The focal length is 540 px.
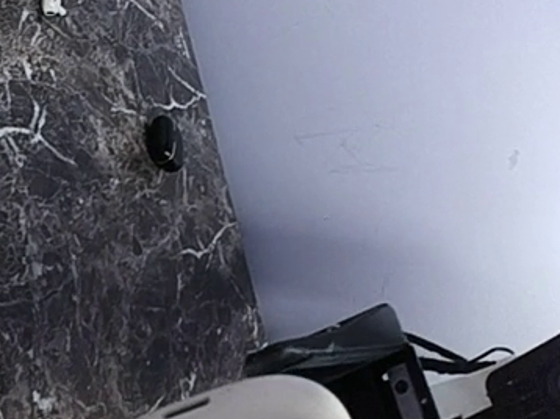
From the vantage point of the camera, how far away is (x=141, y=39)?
1.743ft

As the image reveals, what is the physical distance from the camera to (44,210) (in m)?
0.316

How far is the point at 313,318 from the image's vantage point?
770 mm

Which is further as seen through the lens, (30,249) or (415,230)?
(415,230)

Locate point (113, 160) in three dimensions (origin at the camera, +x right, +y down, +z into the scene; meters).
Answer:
(-0.135, -0.040, 0.421)

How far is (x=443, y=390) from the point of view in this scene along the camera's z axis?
0.224m

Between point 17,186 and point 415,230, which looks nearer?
point 17,186

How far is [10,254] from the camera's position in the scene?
0.899 feet

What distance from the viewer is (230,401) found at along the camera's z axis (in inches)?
3.35

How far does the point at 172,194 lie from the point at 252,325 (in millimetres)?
227

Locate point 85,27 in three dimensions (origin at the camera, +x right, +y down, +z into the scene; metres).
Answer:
(-0.164, -0.156, 0.418)

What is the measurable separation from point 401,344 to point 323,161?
562 millimetres

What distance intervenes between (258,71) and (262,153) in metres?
0.122

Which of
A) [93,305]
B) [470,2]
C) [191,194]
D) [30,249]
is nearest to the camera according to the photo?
[30,249]

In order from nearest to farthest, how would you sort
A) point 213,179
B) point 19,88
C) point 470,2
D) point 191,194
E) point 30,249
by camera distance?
point 30,249 → point 19,88 → point 191,194 → point 213,179 → point 470,2

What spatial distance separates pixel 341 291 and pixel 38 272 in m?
0.524

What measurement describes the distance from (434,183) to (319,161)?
6.45 inches

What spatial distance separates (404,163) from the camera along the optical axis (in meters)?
0.733

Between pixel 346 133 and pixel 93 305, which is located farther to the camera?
pixel 346 133

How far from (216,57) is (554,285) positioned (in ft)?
1.958

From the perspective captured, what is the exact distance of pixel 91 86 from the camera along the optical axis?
1.341ft

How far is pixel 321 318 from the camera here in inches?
30.19

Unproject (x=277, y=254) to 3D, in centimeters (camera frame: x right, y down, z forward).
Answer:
(-0.3, 6.4, 77.5)
